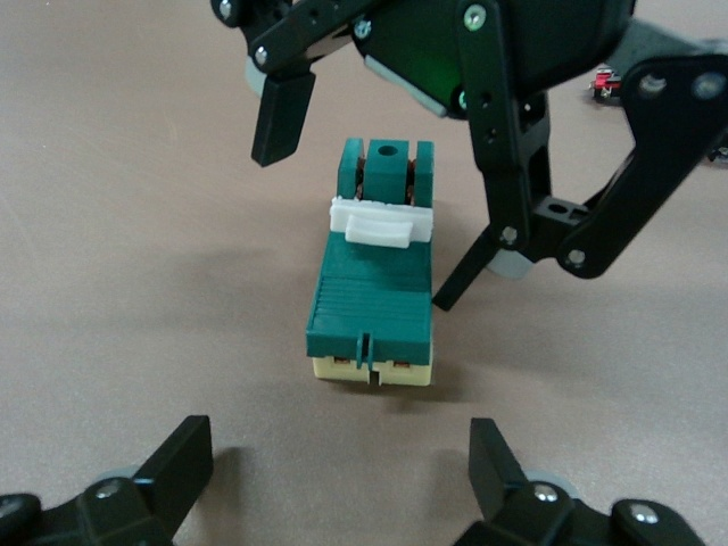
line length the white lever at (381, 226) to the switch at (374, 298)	2.6 centimetres
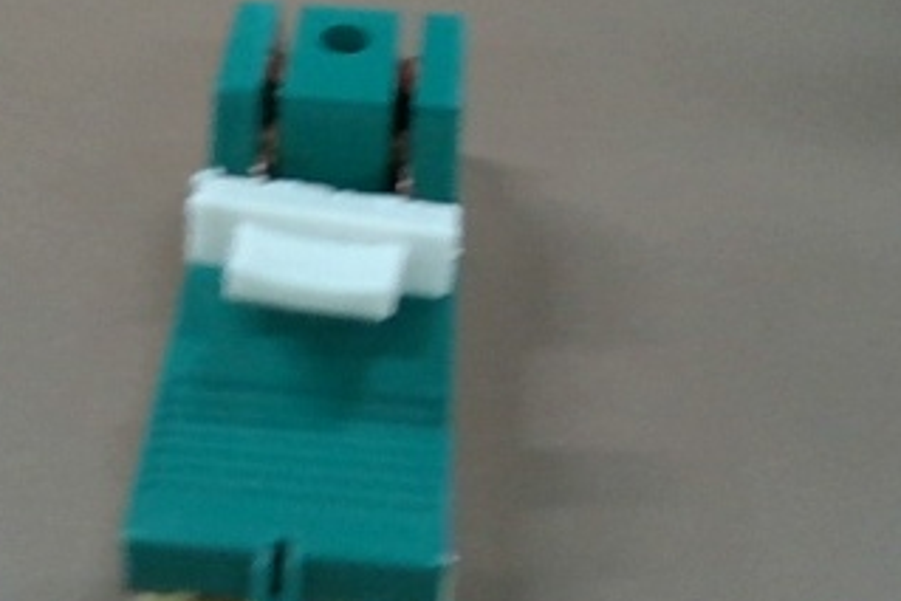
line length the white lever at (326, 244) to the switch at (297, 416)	2.4 centimetres
